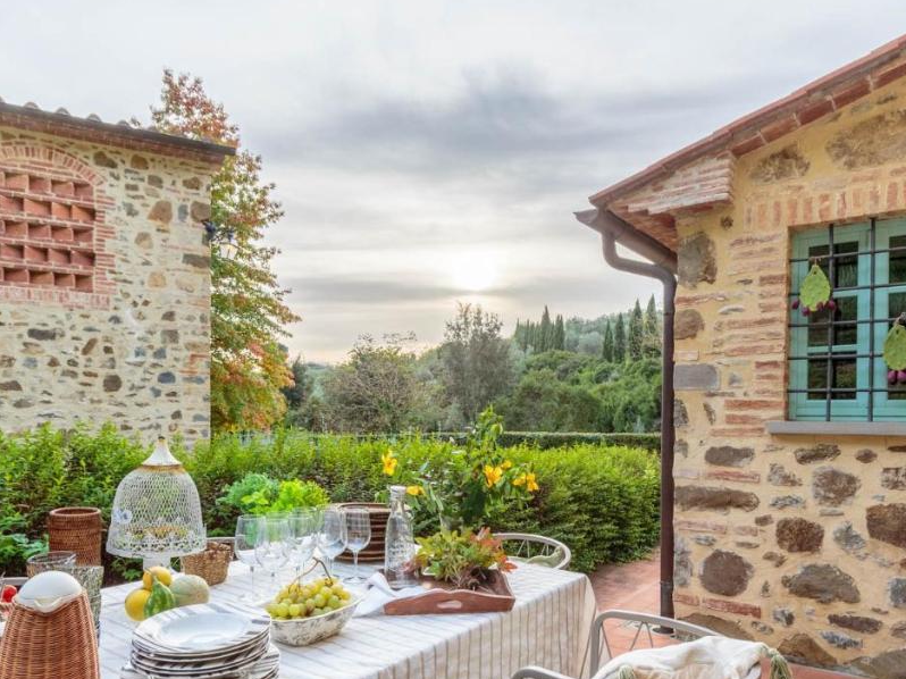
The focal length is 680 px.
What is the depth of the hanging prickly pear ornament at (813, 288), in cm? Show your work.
Edges: (814, 262), (814, 315)
Real span ≈ 27.6 cm
Apparent span = 315 − 262 = 53 px
Depth = focal length × real span ÷ apparent span = 680 × 27.6 ÷ 53 = 354.1 cm
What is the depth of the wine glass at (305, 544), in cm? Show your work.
Edges: (304, 508), (304, 572)
Real span ≈ 19.4 cm
Apparent span = 572 − 508 = 64 px
Depth = focal length × real span ÷ apparent span = 680 × 19.4 ÷ 64 = 206.1 cm
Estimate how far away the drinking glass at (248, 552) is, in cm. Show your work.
Edges: (255, 515), (253, 601)
Real span ≈ 25.3 cm
Apparent span = √((255 − 253)² + (601 − 515)²) = 86 px
Depth = focal length × real span ÷ apparent span = 680 × 25.3 ÷ 86 = 200.0 cm
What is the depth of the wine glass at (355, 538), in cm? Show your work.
Edges: (353, 505), (355, 571)
Real span ≈ 20.8 cm
Apparent span = √((355 − 353)² + (571 − 505)²) = 66 px
Depth = focal length × real span ÷ apparent span = 680 × 20.8 ÷ 66 = 214.3 cm
